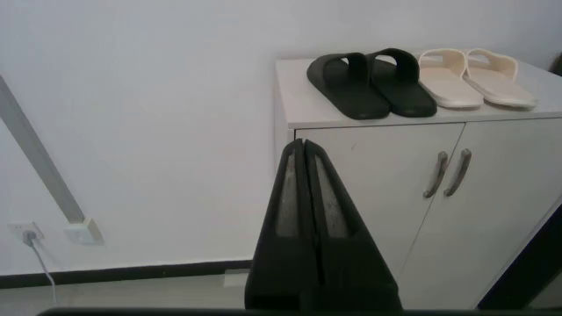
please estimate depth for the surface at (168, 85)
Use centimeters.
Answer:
46.6 centimeters
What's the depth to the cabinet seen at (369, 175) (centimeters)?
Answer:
33.1 centimeters
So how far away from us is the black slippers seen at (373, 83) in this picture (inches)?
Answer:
13.2 inches
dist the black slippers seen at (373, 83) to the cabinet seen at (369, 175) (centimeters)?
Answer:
10.9 centimeters
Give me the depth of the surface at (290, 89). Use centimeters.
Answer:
34.7 centimeters
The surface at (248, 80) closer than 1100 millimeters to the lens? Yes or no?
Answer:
yes
